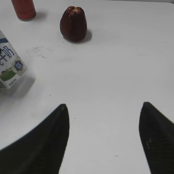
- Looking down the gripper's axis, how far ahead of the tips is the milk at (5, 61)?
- Roughly 219 millimetres.
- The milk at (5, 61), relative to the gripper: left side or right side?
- Left.
